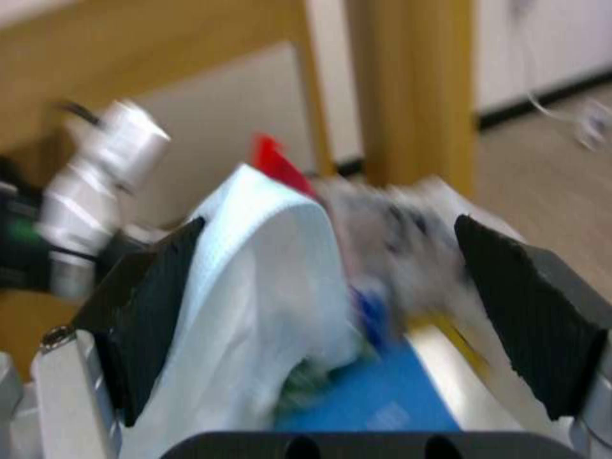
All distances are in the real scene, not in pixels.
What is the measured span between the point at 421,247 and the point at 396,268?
0.03 m

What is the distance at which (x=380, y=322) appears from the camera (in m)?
0.23

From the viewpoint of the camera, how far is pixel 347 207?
10.00 inches

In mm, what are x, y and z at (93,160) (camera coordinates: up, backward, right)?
(34, -207, -144)

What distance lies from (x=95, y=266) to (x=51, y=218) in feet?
0.11

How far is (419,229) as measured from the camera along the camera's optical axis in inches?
8.55

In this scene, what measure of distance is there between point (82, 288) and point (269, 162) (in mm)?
144

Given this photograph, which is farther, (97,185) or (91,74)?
(91,74)

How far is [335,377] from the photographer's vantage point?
16.5 cm

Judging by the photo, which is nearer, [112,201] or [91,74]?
[112,201]

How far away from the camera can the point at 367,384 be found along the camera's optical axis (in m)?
0.16

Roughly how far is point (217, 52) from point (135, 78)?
91mm

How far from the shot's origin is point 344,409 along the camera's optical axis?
15.2 centimetres

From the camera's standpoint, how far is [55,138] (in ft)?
1.12

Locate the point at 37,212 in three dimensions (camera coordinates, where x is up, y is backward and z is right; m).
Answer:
(0.007, -0.186, -0.164)

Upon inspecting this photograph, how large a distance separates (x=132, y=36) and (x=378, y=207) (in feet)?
0.93

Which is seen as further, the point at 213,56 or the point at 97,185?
the point at 213,56

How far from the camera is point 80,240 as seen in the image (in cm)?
19.2

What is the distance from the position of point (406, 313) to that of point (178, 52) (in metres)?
0.30

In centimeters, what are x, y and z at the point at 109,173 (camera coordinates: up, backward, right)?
(2.8, -20.9, -13.4)

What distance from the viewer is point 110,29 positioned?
0.31 meters
